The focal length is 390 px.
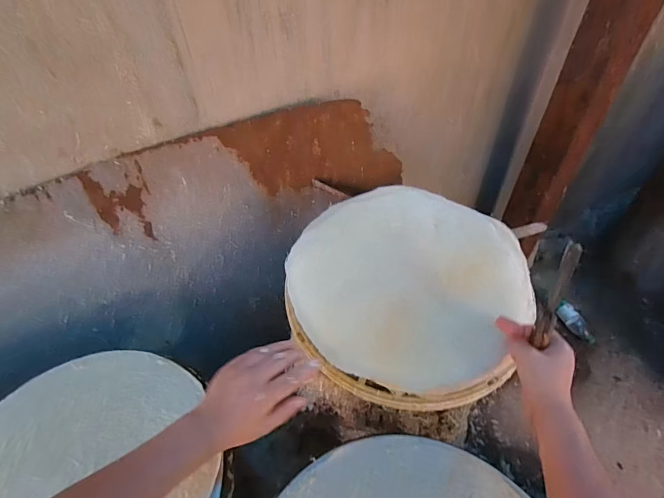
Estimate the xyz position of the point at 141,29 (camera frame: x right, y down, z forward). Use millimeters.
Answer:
(-290, -335, 586)

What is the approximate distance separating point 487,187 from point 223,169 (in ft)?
2.960

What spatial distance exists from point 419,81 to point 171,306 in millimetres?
793

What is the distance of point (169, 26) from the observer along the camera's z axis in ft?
1.974

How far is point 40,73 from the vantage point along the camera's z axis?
0.558 m

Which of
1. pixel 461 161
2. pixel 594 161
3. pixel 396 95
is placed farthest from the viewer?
pixel 594 161

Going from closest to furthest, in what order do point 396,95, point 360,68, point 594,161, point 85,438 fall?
point 85,438
point 360,68
point 396,95
point 594,161

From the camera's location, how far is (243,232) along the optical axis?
90.0cm

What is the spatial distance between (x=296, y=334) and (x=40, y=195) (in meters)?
0.497

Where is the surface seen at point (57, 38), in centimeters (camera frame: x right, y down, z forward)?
(-38.9, -29.7, 54.2)

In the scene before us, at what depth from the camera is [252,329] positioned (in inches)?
43.42

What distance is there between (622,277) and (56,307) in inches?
75.90

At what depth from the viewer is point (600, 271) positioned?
1649 mm

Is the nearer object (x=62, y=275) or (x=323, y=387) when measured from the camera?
(x=323, y=387)

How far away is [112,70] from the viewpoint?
60.0 centimetres

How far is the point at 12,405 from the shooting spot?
21.91 inches

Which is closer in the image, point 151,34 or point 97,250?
point 151,34

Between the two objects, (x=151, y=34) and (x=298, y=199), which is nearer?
(x=151, y=34)

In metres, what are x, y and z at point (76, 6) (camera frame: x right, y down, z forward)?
(-0.353, -0.335, 0.530)

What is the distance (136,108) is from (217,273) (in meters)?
0.421

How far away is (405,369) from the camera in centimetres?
55.6

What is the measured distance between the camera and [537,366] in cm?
45.5
